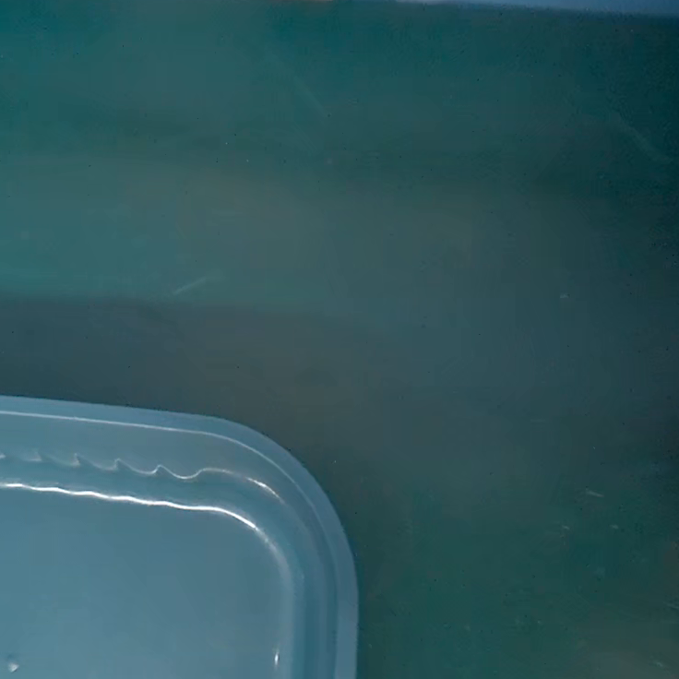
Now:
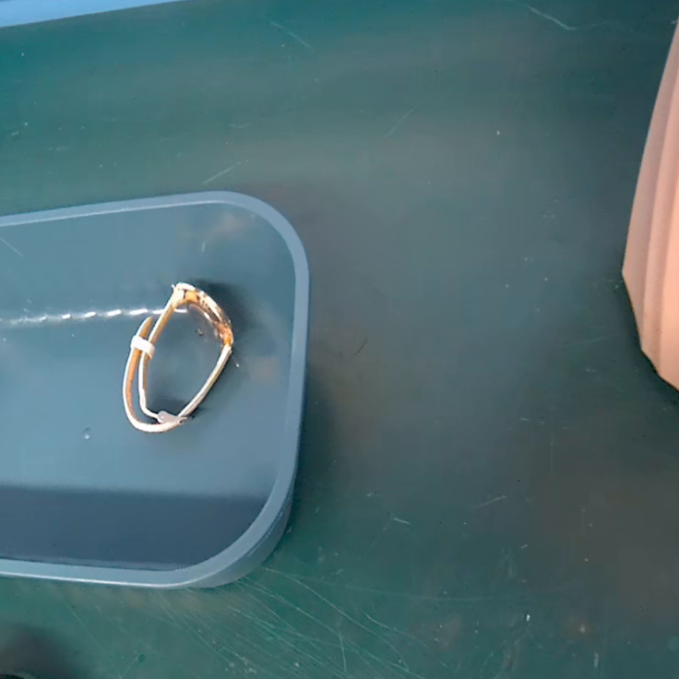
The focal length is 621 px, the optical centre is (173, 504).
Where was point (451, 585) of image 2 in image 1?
out of view
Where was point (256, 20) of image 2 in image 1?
[246, 39]
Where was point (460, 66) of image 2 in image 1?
[519, 180]
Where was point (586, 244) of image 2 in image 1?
[663, 481]
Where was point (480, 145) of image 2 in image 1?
[539, 307]
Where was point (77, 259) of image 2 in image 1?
[0, 443]
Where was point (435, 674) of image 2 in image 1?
out of view
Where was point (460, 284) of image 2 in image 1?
[508, 512]
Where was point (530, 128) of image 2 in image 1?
[603, 296]
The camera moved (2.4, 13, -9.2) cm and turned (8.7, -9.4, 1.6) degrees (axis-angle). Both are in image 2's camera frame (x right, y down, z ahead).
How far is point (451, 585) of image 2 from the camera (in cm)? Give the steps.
In image 1: out of view, so can't triangulate
Depth by eye ≈ 25.9 cm
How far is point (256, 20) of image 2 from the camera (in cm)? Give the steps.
In image 1: (246, 39)
Lens distortion: small, but non-square pixels can throw off triangulation
Depth by eye ≈ 39.3 cm
